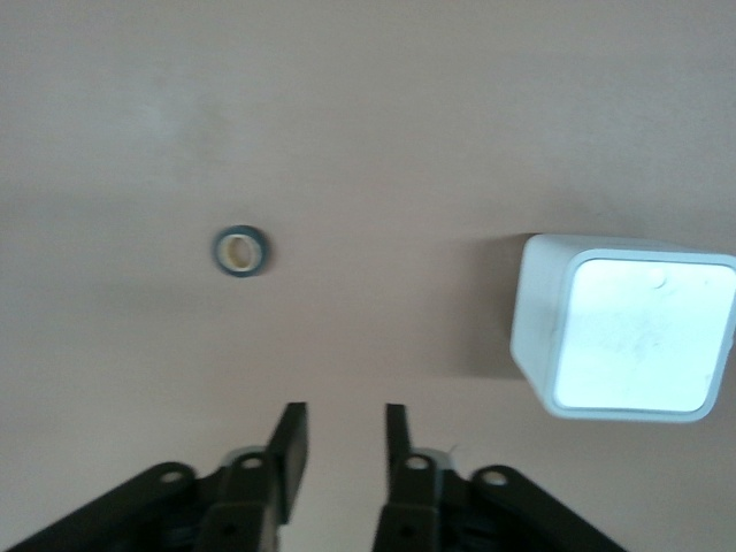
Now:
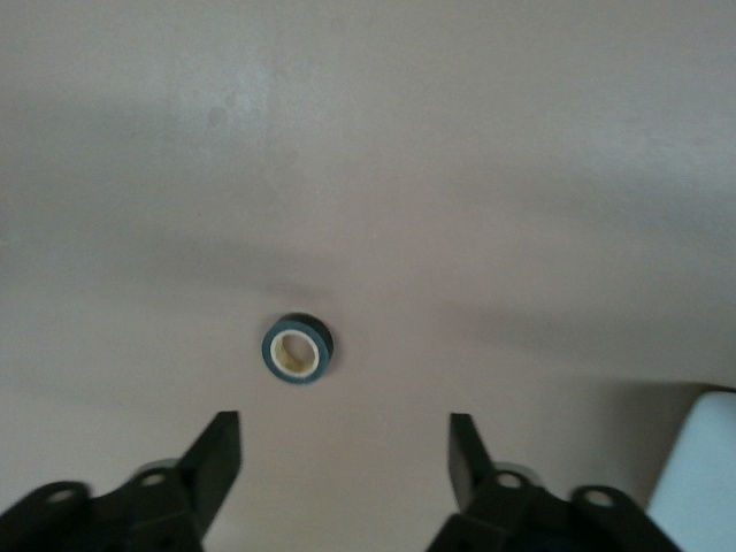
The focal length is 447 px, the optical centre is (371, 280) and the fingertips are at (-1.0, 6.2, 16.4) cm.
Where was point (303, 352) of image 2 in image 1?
[245, 252]
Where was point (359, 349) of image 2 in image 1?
[287, 246]
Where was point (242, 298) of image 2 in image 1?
[195, 217]
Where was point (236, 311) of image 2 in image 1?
[191, 228]
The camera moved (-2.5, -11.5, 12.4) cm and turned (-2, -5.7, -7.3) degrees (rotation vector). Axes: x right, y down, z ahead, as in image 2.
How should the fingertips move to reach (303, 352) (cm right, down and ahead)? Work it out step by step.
Same point in image 1: (245, 252)
Lens distortion: small
Without the rotation = (245, 252) rotated by (2, 5.7, 7.3) degrees = (297, 224)
Parallax in y = 224 - 352 = -128 px
Pixels from centre = 224 - 280 = -56 px
Depth = (focal length * move down - pixels from centre * move ahead) / parallax = (447 * (-11.5) - (-56) * 12.4) / (-128) = (-5140.5 - (-694.4)) / (-128) = -4446.1 / (-128) = 34.7 cm
Right of the camera = (x - centre x) * depth / focal length = (303 - 371) * 34.7 / 447 = -5.3 cm
Down from the camera = (y - centre y) * depth / focal length = (352 - 280) * 34.7 / 447 = 5.6 cm
Offset = (right, down, depth) - fingertips = (-5.3, 5.6, 34.7) - (-1.0, 6.2, 16.4) = (-4.3, -0.6, 18.3) cm
Between the fingers? no
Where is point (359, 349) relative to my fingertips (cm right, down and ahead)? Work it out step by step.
Same point in image 1: (287, 246)
Lens distortion: small
Without the rotation = (287, 246) rotated by (2, 5.7, 7.3) degrees = (338, 223)
Parallax in y = 223 - 349 = -126 px
Pixels from centre = 223 - 280 = -57 px
Depth = (focal length * move down - pixels from centre * move ahead) / parallax = (447 * (-11.5) - (-57) * 12.4) / (-126) = (-5140.5 - (-706.8)) / (-126) = -4433.7 / (-126) = 35.2 cm
Right of the camera = (x - centre x) * depth / focal length = (359 - 371) * 35.2 / 447 = -0.9 cm
Down from the camera = (y - centre y) * depth / focal length = (349 - 280) * 35.2 / 447 = 5.4 cm
Offset = (right, down, depth) - fingertips = (-0.9, 5.4, 35.2) - (-1.0, 6.2, 16.4) = (0.1, -0.8, 18.8) cm
Between the fingers? no
